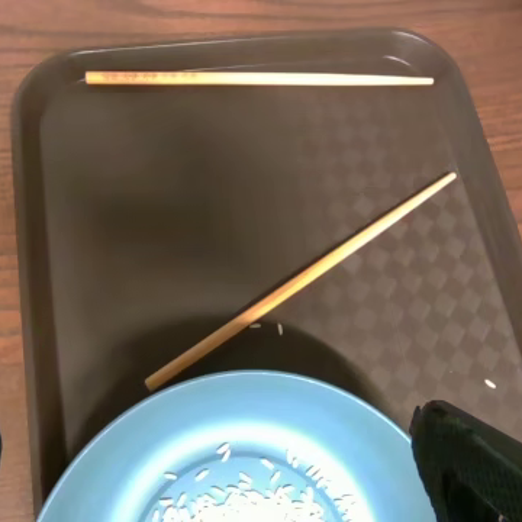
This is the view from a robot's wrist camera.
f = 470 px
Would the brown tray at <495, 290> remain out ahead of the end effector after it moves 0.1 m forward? Yes.
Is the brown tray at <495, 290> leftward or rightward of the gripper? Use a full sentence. Relative to my fingers, the brown tray at <495, 290> is on my right.
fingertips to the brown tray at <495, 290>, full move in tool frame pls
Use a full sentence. In the end effector's own frame, reaching the brown tray at <495, 290> takes a move of 0.182 m right, 0.074 m down and 0.187 m forward.
